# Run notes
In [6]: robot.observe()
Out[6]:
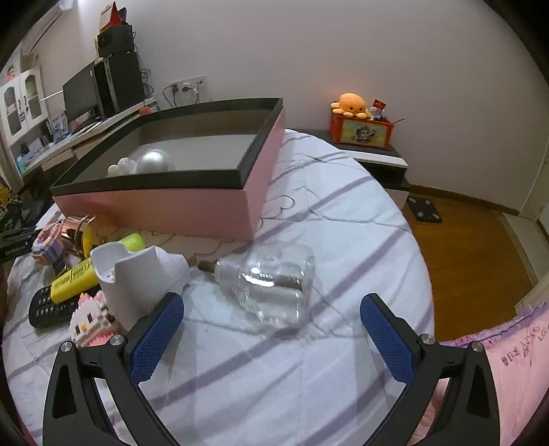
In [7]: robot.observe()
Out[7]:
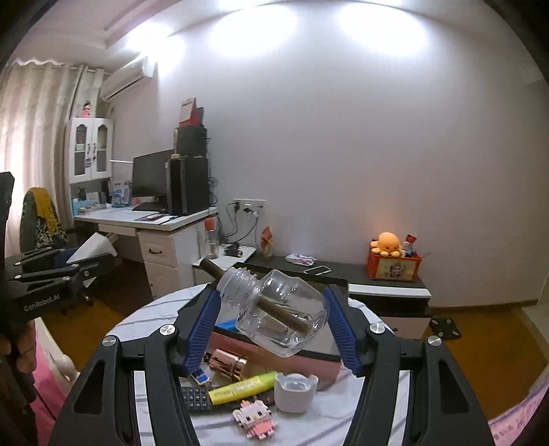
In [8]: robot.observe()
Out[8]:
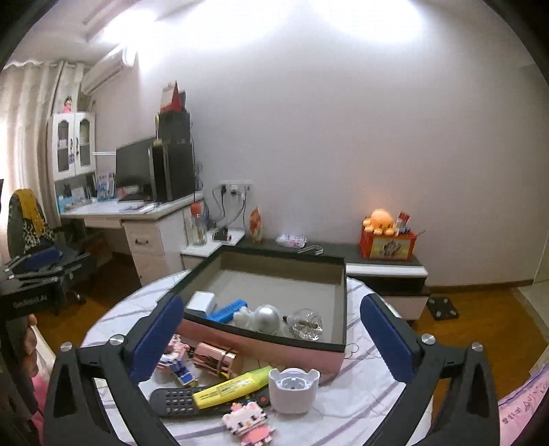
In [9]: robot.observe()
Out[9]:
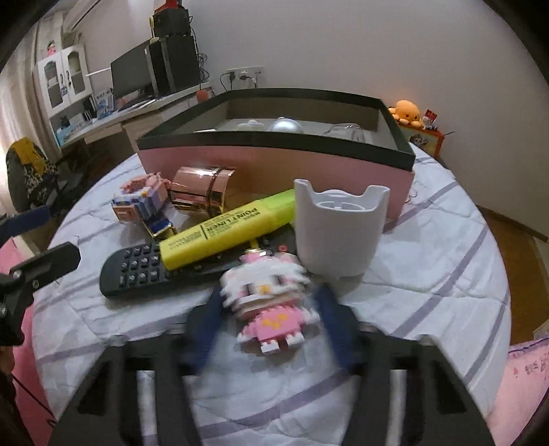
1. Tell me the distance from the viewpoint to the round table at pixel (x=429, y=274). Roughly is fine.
0.11 meters.
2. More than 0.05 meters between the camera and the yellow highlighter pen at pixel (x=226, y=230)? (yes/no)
Yes.
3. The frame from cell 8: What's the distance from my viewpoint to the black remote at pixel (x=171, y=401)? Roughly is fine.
0.17 meters.
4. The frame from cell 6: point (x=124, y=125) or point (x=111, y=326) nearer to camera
Point (x=111, y=326).
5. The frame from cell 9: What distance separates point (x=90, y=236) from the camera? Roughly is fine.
0.17 meters.
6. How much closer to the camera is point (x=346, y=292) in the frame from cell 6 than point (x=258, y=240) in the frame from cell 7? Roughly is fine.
1.41 meters.
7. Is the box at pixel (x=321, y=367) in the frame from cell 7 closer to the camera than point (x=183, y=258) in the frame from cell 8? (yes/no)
Yes.
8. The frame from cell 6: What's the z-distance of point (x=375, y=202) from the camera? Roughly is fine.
0.18 meters.
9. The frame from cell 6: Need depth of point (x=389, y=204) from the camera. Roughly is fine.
0.18 meters.
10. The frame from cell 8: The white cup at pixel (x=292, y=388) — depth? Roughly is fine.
0.18 meters.
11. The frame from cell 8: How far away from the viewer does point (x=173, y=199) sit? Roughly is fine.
1.18 meters.
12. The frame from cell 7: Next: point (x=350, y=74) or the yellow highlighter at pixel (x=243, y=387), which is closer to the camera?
The yellow highlighter at pixel (x=243, y=387).
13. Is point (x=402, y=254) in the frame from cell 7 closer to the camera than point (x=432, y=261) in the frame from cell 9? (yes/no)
No.
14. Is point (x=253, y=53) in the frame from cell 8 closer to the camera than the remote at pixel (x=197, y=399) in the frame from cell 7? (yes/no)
No.
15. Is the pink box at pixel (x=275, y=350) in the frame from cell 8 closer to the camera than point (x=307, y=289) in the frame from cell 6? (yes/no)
No.
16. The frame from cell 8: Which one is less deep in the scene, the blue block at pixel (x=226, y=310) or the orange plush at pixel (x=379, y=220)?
The blue block.
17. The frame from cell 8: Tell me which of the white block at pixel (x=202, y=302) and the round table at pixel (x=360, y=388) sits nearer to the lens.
The round table.
